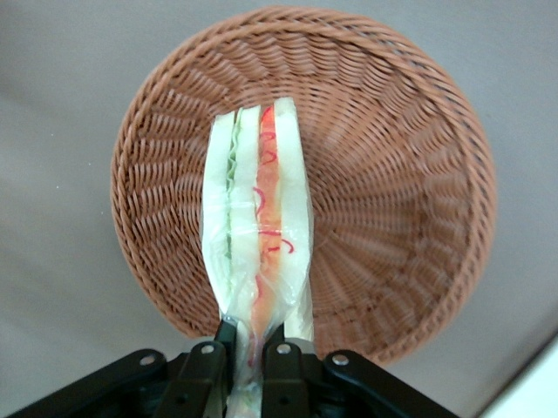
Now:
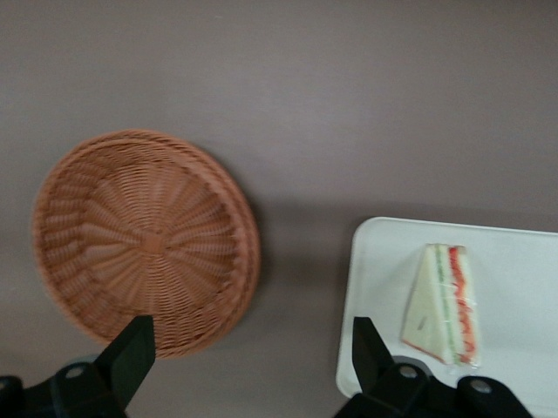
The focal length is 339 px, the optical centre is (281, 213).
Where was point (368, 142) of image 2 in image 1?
out of view
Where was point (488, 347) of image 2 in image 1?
out of view
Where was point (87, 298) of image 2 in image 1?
[165, 245]
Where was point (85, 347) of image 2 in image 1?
[131, 294]
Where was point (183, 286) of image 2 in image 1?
hidden
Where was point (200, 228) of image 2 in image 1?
[372, 214]
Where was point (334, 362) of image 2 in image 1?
out of view
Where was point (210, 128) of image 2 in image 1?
[459, 66]
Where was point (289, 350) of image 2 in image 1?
hidden
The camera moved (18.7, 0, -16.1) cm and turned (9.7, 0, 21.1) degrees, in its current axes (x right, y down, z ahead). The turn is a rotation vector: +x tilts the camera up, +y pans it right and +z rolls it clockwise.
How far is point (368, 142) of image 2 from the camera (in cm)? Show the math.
Match in image 1: out of view, so can't triangulate
Estimated depth ≈ 42.6 cm
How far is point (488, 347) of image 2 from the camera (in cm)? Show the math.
Match in image 1: out of view, so can't triangulate
Estimated depth ≈ 45.7 cm
